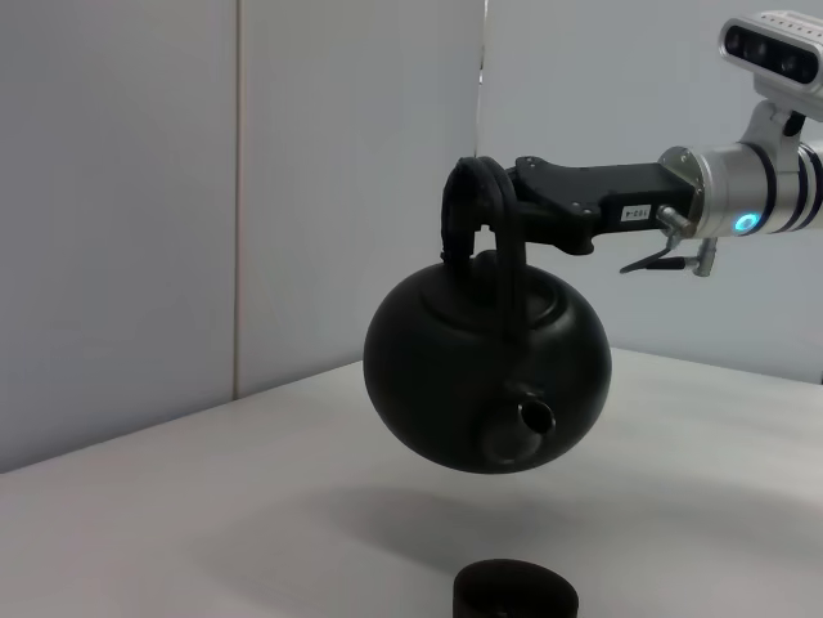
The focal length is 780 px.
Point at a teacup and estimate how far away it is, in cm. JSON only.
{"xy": [515, 594], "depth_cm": 34.3}
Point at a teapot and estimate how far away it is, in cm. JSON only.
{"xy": [488, 374], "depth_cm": 34.8}
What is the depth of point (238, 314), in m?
0.633
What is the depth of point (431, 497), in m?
0.474
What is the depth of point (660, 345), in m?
0.875
